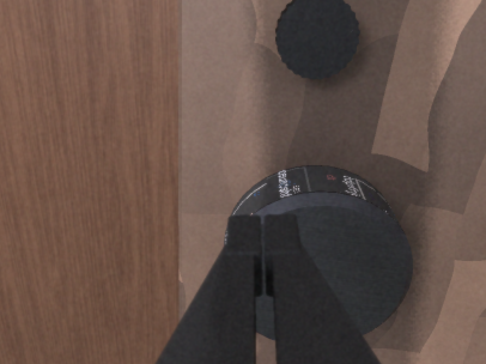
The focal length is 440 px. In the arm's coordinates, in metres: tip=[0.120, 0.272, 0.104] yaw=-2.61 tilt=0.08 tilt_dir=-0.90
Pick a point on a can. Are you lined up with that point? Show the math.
Can: at (338, 240)
Spot straight below the gripper: (262, 115)
Gap right in the picture ≈ 0.030 m
Gap up in the picture ≈ -0.043 m
Picture right, in the arm's axes = (cos(yaw), sin(yaw)) = (cos(-2.61), sin(-2.61)) = (-0.862, -0.507)
Picture up, in the arm's axes = (-sin(yaw), cos(yaw)) = (0.507, -0.862)
Move = gap right · picture right + gap up · picture up = 0.030 · (-0.862, -0.507) + (-0.043) · (0.507, -0.862) = (-0.048, 0.022) m
New position = tip + move = (0.120, 0.272) + (-0.048, 0.022) = (0.072, 0.294) m
Length of the move = √((-0.048)² + 0.022²) = 0.053 m
Lined up (within 0.02 m)? 0.053 ≥ 0.02, so no
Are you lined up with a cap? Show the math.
Cap: at (317, 35)
Spot straight below the gripper: (262, 115)
Gap right in the picture ≈ 0.023 m
Gap up in the picture ≈ 0.034 m
Picture right, in the arm's axes = (cos(yaw), sin(yaw)) = (cos(-2.61), sin(-2.61)) = (-0.862, -0.507)
Picture up, in the arm's axes = (-sin(yaw), cos(yaw)) = (0.507, -0.862)
Move = gap right · picture right + gap up · picture up = 0.023 · (-0.862, -0.507) + 0.034 · (0.507, -0.862) = (-0.003, -0.041) m
New position = tip + move = (0.120, 0.272) + (-0.003, -0.041) = (0.117, 0.231) m
Length of the move = √((-0.003)² + (-0.041)²) = 0.041 m
Lined up (within 0.02 m)? 0.041 ≥ 0.02, so no
